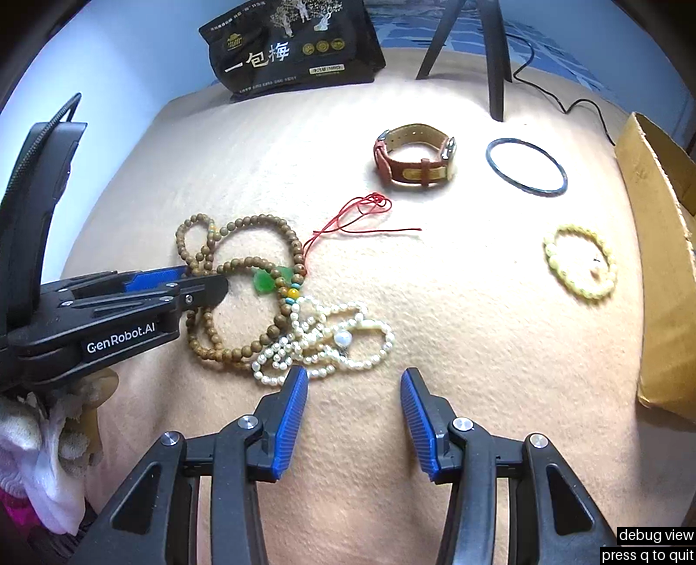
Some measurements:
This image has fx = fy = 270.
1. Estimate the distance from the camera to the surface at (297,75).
Looks like 251 millimeters.
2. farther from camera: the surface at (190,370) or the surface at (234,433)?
Farther: the surface at (190,370)
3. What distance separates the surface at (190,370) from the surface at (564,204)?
Estimated: 283 millimeters.
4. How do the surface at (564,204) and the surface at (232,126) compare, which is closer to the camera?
the surface at (564,204)
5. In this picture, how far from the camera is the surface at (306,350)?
Estimated at 136 millimeters.
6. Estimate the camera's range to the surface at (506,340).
About 118 millimeters from the camera.
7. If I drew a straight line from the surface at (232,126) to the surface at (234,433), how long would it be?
About 346 millimeters.
